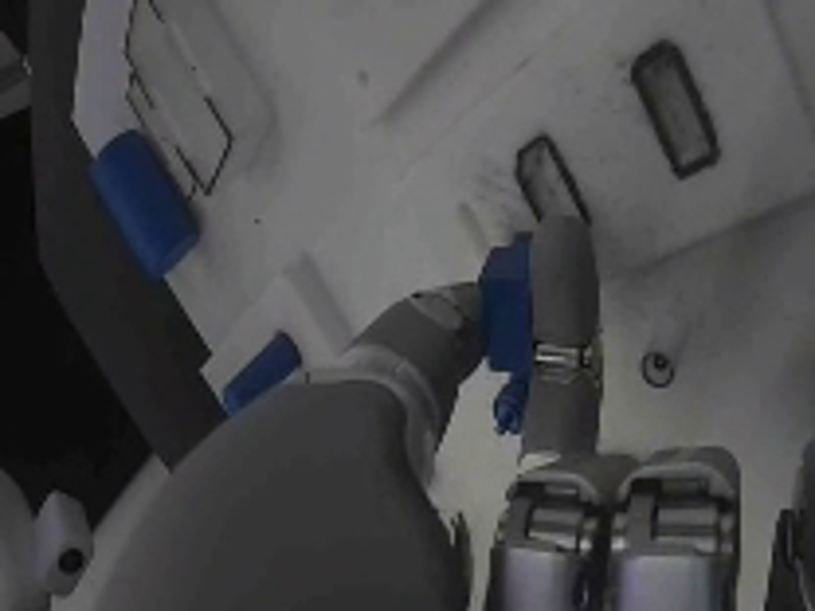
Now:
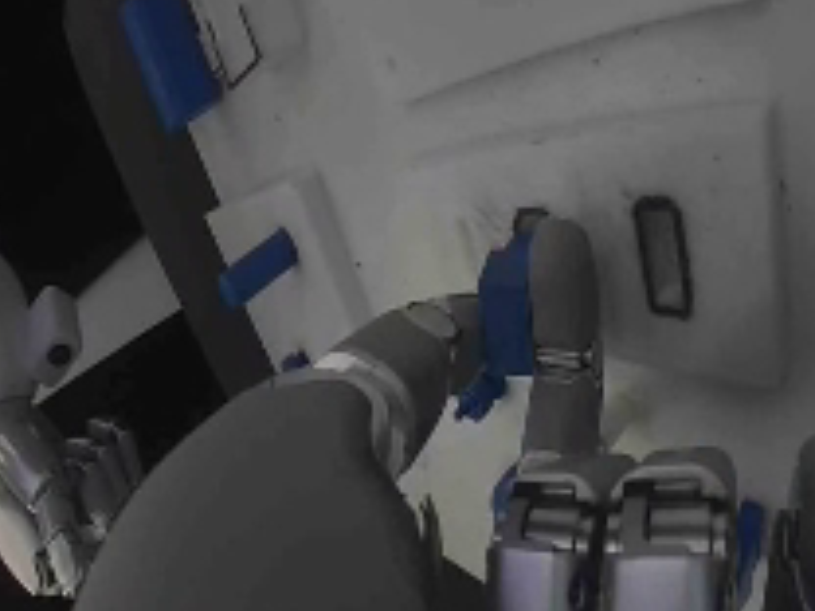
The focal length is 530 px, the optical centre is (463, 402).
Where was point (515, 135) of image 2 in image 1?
[497, 85]
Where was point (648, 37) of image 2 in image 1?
out of view
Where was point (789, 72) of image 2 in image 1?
out of view
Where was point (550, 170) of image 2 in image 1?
[540, 88]
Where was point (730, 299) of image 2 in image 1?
[752, 113]
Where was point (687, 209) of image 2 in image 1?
[684, 40]
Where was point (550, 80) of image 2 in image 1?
[519, 12]
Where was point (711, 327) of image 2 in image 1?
[739, 154]
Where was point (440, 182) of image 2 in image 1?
[433, 174]
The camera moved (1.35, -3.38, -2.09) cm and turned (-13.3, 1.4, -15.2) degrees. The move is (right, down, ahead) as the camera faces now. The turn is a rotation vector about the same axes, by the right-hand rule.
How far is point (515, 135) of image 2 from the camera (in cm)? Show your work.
In image 1: (497, 85)
Lens distortion: too large to triangulate
Depth by eye ≈ 13.3 cm
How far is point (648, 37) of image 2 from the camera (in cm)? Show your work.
In image 1: out of view, so can't triangulate
Depth by eye ≈ 9.7 cm
